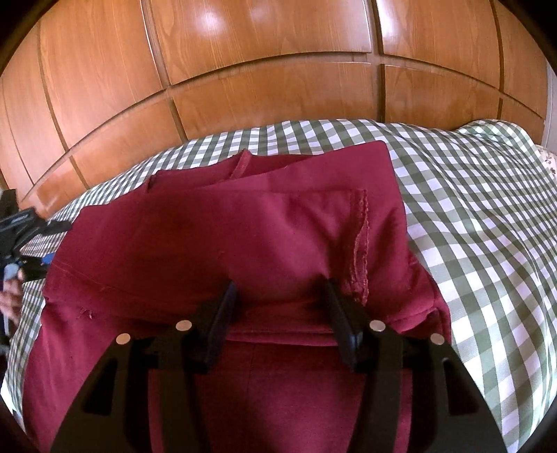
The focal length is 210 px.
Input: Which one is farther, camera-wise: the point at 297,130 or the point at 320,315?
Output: The point at 297,130.
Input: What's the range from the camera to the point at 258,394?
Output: About 9 centimetres.
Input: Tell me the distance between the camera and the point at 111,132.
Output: About 34 centimetres.
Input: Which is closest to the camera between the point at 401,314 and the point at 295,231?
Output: The point at 401,314.
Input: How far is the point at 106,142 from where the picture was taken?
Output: About 35 centimetres.
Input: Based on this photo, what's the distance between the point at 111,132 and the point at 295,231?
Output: About 50 centimetres.
